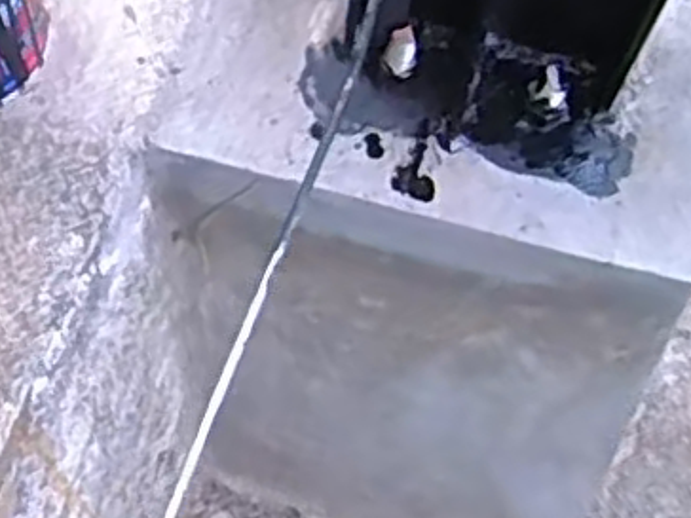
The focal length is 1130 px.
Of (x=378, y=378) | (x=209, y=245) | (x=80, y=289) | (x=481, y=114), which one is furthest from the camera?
(x=378, y=378)

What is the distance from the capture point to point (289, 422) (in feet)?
3.101

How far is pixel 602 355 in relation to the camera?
27.63 inches

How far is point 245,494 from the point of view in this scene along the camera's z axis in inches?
43.75

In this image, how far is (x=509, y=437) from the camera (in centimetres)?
83.9

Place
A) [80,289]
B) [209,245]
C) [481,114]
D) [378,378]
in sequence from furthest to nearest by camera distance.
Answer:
[378,378] > [209,245] > [481,114] > [80,289]

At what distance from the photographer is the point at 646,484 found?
1.197 meters

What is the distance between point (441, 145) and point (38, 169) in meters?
0.225

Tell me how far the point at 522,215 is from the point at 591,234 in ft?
0.121

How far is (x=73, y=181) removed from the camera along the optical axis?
612 millimetres

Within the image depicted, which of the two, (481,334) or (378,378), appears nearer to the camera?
(481,334)

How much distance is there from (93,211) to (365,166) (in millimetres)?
153

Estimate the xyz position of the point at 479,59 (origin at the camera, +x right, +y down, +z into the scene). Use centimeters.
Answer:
(7.5, -11.4, 66.0)

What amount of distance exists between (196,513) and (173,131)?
0.565 metres

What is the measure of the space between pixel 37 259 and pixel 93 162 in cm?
6.5

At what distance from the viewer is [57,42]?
2.142 feet

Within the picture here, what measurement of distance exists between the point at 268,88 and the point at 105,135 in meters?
0.098

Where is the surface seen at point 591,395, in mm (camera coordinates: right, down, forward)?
(155, 87, 741)

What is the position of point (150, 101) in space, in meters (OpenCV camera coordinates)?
(-0.111, -0.090, 0.639)

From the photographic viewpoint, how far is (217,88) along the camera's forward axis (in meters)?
0.649

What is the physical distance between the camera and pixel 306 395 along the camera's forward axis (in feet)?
2.914

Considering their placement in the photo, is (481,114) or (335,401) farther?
(335,401)

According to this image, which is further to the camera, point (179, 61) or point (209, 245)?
point (209, 245)
